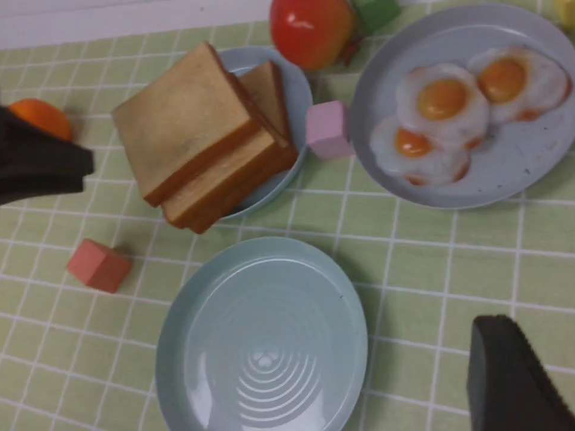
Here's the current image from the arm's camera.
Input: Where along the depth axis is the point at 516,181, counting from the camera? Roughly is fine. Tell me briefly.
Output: The point at 516,181 sits about 40 cm away.
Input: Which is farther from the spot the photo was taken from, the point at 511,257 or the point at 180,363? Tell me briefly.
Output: Looks like the point at 180,363.
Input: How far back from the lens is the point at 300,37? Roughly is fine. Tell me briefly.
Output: About 48 cm from the camera.
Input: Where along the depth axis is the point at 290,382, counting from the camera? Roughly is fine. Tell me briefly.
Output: 43 cm, roughly.
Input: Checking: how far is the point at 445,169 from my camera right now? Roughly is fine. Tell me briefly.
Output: 43 cm or so.
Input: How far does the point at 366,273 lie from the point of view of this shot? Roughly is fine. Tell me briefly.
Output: Its depth is about 44 cm.
